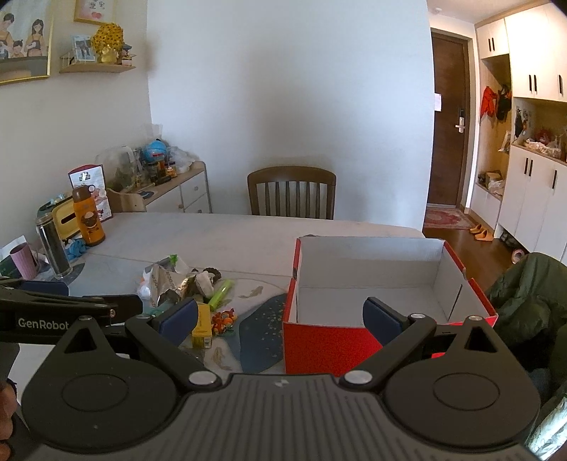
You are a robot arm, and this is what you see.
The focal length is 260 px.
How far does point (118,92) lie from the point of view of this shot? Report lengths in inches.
41.9in
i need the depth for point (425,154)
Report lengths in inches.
48.6in
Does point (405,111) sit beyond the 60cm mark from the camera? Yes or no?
Yes
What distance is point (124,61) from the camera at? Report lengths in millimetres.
942mm
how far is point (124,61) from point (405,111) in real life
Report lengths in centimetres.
147.3cm
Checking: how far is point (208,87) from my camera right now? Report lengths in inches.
50.2in
